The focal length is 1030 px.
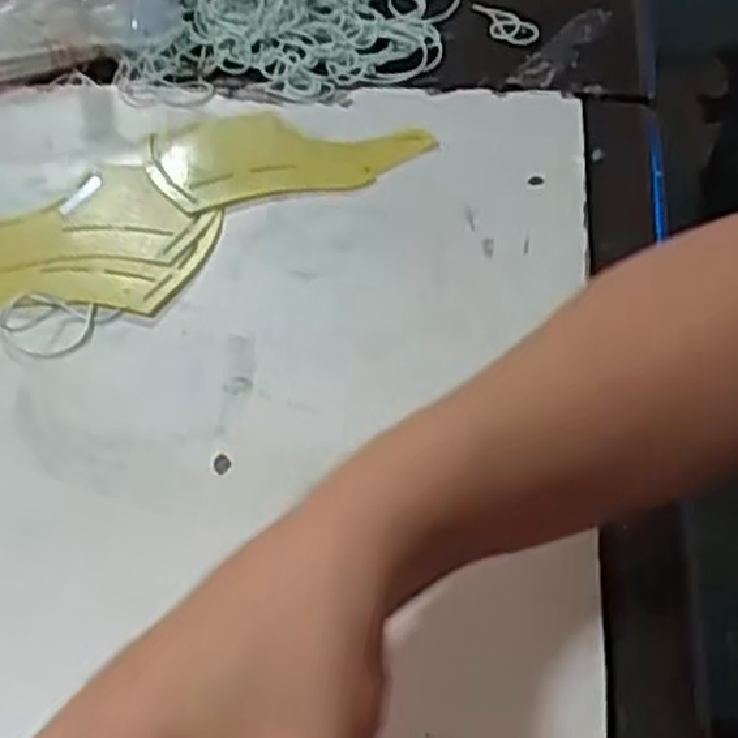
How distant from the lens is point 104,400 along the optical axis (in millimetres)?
451

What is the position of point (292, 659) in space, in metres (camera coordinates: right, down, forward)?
(-0.019, 0.070, 0.251)

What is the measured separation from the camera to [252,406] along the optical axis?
444mm

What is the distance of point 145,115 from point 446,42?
176 mm

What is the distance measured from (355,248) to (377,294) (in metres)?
0.033

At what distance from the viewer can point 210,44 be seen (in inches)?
23.59

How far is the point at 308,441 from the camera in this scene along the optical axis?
43.2cm

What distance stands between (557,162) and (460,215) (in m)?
0.061

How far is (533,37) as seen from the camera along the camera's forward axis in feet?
1.962

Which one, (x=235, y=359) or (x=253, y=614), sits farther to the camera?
(x=235, y=359)

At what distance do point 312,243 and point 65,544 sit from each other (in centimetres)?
18.2

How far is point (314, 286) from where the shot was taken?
478 millimetres

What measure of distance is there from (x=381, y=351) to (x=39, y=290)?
170 millimetres

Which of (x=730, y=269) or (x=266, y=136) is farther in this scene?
(x=266, y=136)

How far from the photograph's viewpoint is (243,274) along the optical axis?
1.599 ft

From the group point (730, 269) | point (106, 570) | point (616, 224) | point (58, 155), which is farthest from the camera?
point (58, 155)

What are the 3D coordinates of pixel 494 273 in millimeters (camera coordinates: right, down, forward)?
(59, -45, 484)

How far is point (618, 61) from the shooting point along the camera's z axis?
0.580 m

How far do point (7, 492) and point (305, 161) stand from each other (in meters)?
0.225

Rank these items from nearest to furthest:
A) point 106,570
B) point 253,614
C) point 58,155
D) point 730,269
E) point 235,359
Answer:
point 253,614
point 730,269
point 106,570
point 235,359
point 58,155

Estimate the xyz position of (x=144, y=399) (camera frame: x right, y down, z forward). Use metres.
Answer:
(-0.098, 0.013, 0.450)

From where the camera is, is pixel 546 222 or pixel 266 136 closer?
pixel 546 222

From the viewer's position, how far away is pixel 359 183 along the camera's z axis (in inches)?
20.78
